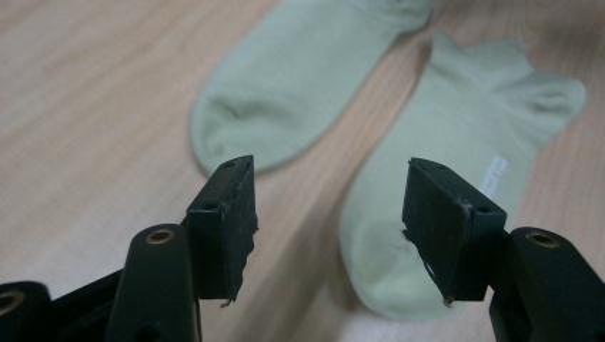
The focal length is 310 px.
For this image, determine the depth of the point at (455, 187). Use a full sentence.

The point at (455, 187) sits 3.2 in from the camera.

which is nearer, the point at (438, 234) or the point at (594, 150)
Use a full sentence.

Weighing the point at (438, 234) against the point at (594, 150) for camera distance, the nearer is the point at (438, 234).

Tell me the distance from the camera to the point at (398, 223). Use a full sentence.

In this image, the depth of the point at (398, 223) is roughly 5.8 in.

